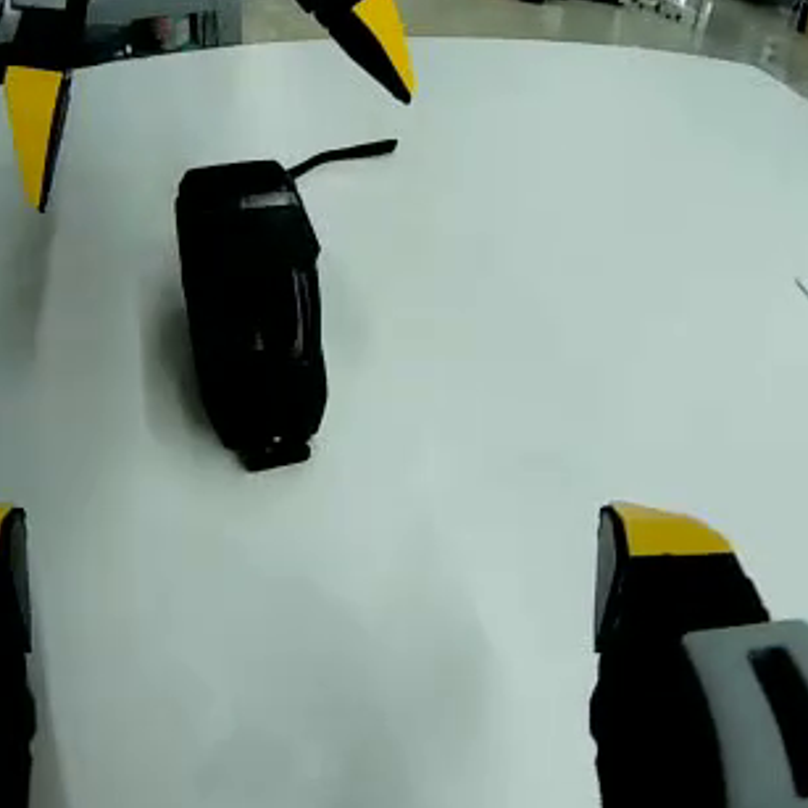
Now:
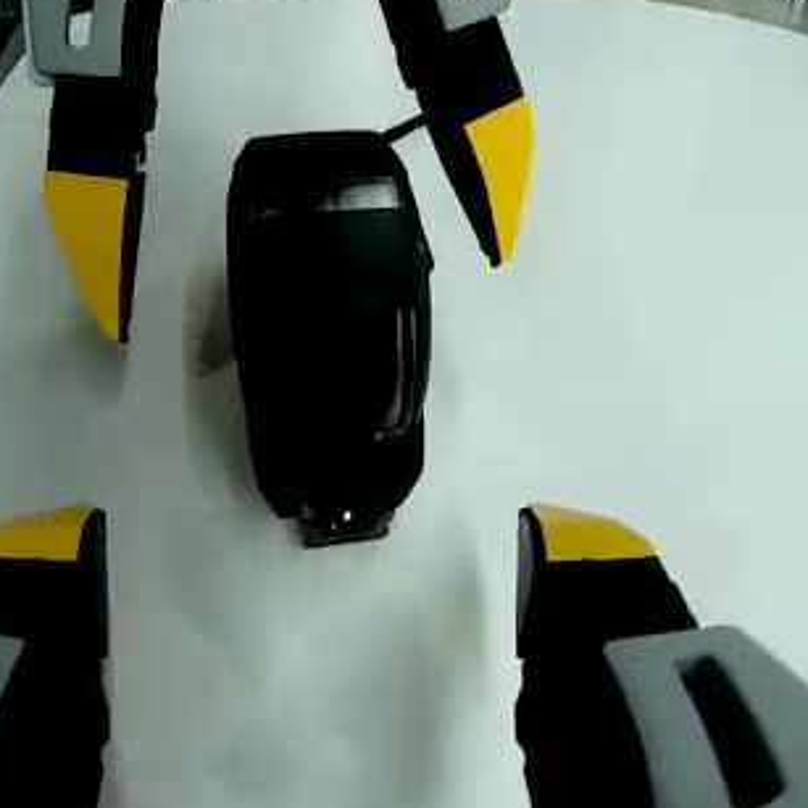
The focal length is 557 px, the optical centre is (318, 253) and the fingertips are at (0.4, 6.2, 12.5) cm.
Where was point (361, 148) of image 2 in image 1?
[265, 168]
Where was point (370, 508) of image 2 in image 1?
[296, 428]
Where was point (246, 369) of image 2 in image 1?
[194, 336]
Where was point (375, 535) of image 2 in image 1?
[301, 456]
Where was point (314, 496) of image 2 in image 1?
[253, 423]
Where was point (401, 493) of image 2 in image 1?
[316, 419]
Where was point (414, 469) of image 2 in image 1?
[321, 396]
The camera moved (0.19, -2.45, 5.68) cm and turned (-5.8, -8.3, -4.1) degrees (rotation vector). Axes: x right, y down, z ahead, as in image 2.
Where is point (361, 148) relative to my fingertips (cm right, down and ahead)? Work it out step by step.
In image 1: (265, 168)
Lens distortion: small
Without the rotation = (265, 168) rotated by (5.8, 8.3, 4.1) degrees = (354, 109)
Disparity in y = 109 − 148 = -39 px
Pixels from centre = 109 − 253 = -144 px
Depth = (focal length × move down − pixels from centre × move ahead) ÷ disparity = (557 × (-2.45) − (-144) × 5.68) ÷ (-39) = (-1364.65 − (-817.92)) ÷ (-39) = -546.73 ÷ (-39) = 14.0 cm
Right of the camera = (x − centre x) × depth ÷ focal length = (361 − 318) × 14.0 ÷ 557 = 1.1 cm
Down from the camera = (y − centre y) × depth ÷ focal length = (148 − 253) × 14.0 ÷ 557 = -2.6 cm
From the fingertips = (right, down, depth) − fingertips = (1.1, -2.6, 14.0) − (0.4, 6.2, 12.5) = (0.7, -8.8, 1.5) cm
Would the fingertips close on that exact spot? no
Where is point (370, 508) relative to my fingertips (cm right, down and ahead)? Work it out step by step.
In image 1: (296, 428)
Lens distortion: too large to triangulate
Depth ≈ 13.2 cm
Right of the camera ≈ 1.4 cm
Down from the camera ≈ 6.5 cm
From the fingertips = (right, down, depth) − fingertips = (1.4, 6.5, 13.2) − (0.4, 6.2, 12.5) = (1.0, 0.3, 0.7) cm
Would the fingertips close on that exact spot? maybe
